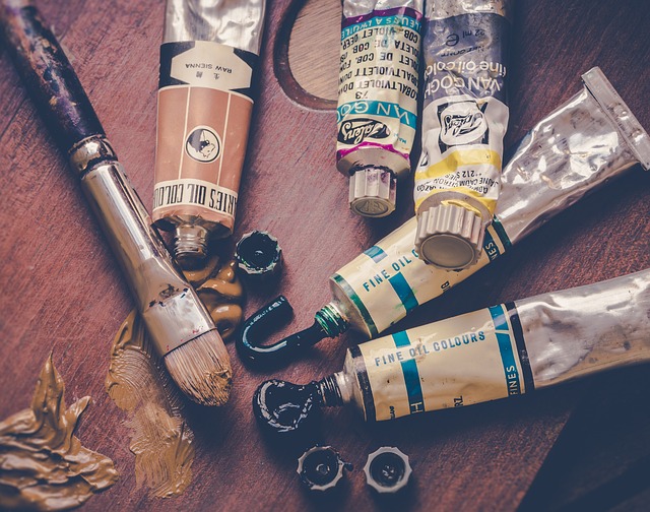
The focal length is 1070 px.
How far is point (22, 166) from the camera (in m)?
0.312
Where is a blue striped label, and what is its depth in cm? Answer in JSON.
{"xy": [506, 349], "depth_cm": 28.1}
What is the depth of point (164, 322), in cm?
28.9
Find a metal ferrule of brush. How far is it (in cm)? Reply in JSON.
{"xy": [138, 249], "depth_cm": 29.4}
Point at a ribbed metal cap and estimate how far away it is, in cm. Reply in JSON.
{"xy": [449, 237], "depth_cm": 27.2}
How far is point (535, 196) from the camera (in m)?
0.290
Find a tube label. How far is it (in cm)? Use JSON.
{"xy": [463, 109], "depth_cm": 28.5}
